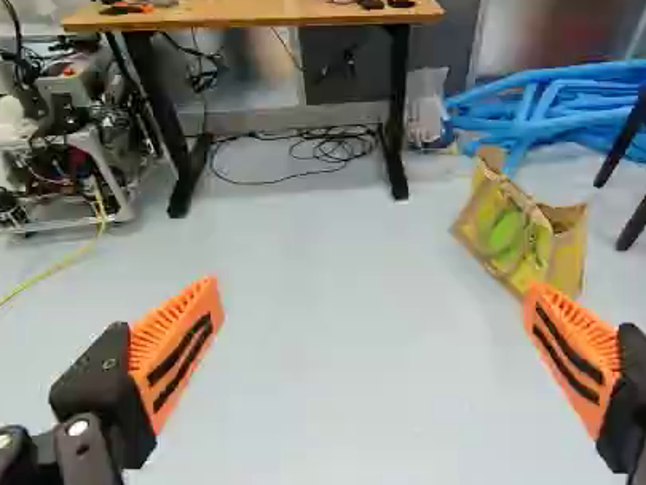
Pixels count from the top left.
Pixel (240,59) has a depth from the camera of 1.7 m.
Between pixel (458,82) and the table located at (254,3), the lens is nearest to the table located at (254,3).
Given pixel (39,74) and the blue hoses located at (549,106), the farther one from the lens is the blue hoses located at (549,106).
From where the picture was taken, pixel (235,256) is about 1.4 m away.
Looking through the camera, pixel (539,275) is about 1.1 m away.
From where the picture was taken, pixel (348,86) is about 1.8 m away.
